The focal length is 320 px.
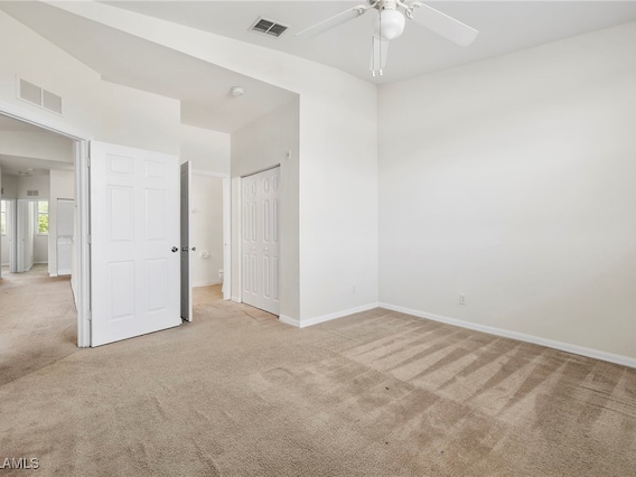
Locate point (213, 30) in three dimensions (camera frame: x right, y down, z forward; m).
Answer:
(-1.04, -2.07, 3.16)

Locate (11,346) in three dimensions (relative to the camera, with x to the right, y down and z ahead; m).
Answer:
(-3.18, 1.13, 3.31)

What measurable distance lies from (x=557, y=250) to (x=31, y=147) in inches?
367

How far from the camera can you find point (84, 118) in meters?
3.26

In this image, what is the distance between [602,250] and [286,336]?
130 inches

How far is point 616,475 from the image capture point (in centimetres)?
158

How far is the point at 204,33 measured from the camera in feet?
10.3

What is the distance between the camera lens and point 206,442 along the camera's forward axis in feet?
5.97

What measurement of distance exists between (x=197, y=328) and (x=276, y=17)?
3.50 meters

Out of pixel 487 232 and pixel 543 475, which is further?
pixel 487 232

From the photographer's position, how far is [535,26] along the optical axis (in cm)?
304

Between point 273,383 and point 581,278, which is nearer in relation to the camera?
point 273,383

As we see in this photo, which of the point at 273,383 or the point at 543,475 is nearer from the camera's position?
the point at 543,475

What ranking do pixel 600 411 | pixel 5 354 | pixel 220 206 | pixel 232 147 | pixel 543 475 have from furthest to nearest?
pixel 220 206, pixel 232 147, pixel 5 354, pixel 600 411, pixel 543 475

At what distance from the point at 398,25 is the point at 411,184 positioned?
2660 millimetres

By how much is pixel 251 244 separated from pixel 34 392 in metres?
3.03

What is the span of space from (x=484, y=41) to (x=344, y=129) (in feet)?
6.05

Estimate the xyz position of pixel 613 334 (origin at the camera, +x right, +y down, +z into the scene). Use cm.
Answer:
(278, 90, 295)

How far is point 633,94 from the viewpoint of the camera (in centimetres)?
286

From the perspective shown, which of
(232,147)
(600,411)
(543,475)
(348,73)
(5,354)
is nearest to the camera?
(543,475)

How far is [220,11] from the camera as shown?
2.88 meters

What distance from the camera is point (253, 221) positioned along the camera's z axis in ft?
16.1

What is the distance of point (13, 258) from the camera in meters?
9.08
